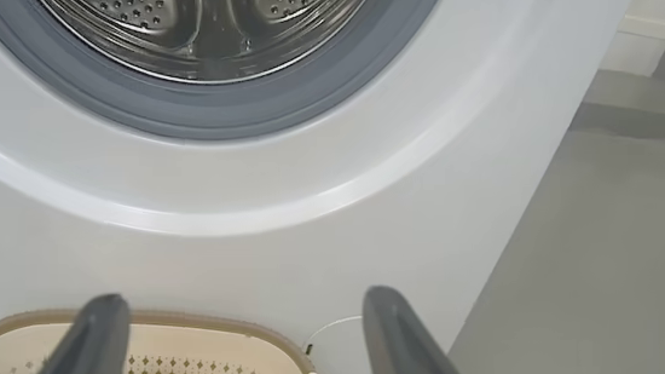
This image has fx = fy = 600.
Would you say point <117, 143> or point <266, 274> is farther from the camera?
point <266, 274>
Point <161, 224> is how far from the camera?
44.6 cm
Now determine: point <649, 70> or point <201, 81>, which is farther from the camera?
point <649, 70>
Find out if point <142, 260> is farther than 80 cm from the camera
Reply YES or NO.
NO
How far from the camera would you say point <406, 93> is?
44.0 cm
